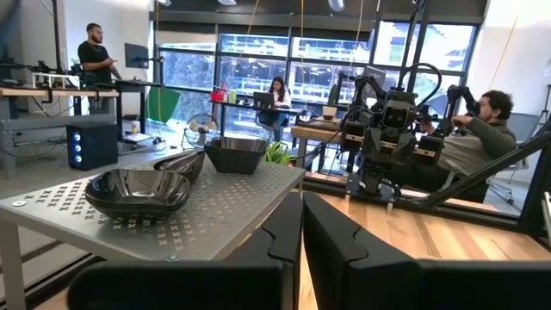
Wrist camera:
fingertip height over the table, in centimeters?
7.3 centimetres.
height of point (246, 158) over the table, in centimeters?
2.8 centimetres.
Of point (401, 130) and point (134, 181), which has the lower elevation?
Point (134, 181).
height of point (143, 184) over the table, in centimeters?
2.2 centimetres.
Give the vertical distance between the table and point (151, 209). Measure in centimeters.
1.8 centimetres.
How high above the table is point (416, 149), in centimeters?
4.7 centimetres.
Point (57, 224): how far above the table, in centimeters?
0.0 centimetres.
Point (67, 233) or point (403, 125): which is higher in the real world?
Point (403, 125).
